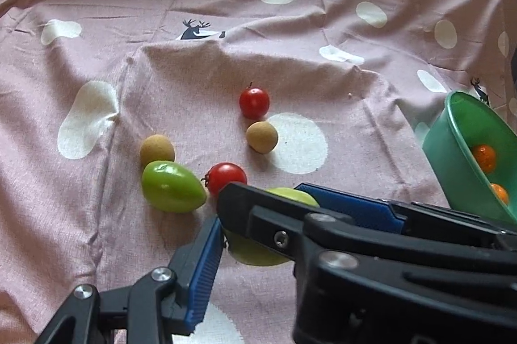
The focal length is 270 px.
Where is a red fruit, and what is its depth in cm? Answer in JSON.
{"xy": [254, 101], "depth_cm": 24.2}
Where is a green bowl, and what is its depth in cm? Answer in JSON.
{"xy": [468, 123], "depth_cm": 30.7}
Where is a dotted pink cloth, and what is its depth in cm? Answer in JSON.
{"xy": [160, 0], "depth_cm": 34.4}
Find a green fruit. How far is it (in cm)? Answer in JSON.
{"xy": [170, 187], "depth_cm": 16.1}
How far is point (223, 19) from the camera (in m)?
0.35
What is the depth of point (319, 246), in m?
0.07
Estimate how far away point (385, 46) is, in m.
0.45
